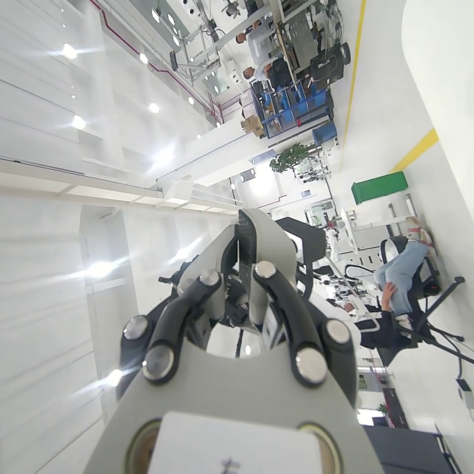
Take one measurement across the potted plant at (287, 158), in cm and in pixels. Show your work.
Physical size ≈ 108.3 cm
Edge pixels: (272, 170), (305, 146)
Apparent size = √((305 - 272)² + (170 - 146)²) = 41 px
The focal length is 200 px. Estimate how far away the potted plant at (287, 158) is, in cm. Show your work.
Distance from the camera = focal length · physical size / apparent size = 200 · 108.3 / 41 = 528.3 cm
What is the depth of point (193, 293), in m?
0.081
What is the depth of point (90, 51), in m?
4.749
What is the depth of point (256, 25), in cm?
341.9
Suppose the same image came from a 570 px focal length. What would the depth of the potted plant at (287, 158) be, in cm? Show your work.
Distance from the camera = focal length · physical size / apparent size = 570 · 108.3 / 41 = 1505.6 cm
